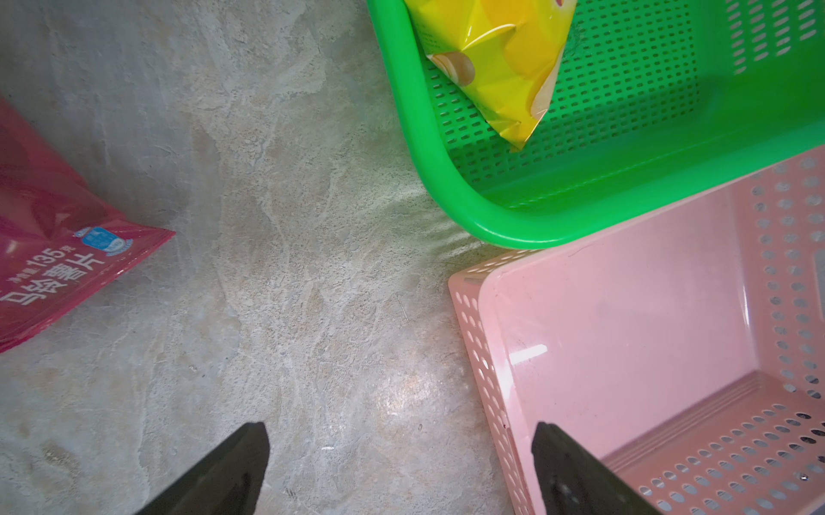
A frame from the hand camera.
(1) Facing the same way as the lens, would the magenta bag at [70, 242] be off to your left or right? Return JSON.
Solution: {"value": "left"}
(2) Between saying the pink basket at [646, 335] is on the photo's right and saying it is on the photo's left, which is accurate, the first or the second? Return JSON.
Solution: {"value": "the first"}
